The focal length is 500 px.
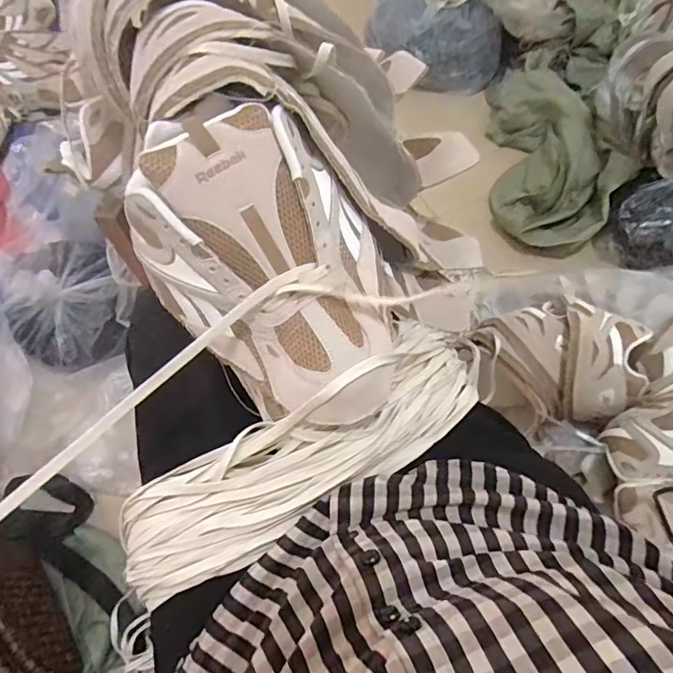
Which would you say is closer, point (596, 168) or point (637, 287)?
point (637, 287)

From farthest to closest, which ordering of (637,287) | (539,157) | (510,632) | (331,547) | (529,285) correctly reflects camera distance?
(539,157)
(529,285)
(637,287)
(331,547)
(510,632)

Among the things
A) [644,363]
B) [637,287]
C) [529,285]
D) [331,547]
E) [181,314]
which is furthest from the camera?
[529,285]

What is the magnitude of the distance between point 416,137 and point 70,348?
685 millimetres

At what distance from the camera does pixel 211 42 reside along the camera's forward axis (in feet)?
1.15

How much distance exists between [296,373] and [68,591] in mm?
606

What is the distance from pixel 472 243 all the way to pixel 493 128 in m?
0.72

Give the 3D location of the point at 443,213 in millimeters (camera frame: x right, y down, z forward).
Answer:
(231, -266, 1079)

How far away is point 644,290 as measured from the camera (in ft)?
2.56

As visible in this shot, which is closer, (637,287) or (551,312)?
(551,312)

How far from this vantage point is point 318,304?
34.9cm

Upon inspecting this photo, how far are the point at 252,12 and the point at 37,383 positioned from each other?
0.75 m

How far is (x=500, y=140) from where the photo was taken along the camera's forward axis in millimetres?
1159

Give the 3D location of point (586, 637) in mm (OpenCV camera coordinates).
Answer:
(112, 135, 224)

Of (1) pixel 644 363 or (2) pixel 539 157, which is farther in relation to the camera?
(2) pixel 539 157

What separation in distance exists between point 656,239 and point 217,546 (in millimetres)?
925

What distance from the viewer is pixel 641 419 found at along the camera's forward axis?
0.58m

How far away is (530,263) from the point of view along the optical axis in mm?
970

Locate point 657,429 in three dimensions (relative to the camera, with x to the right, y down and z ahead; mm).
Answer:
(362, 105, 564)

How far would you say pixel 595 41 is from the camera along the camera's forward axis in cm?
114.8

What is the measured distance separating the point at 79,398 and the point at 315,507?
0.62 meters

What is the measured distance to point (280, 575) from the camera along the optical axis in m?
0.35

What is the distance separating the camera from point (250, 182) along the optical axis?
0.32 meters
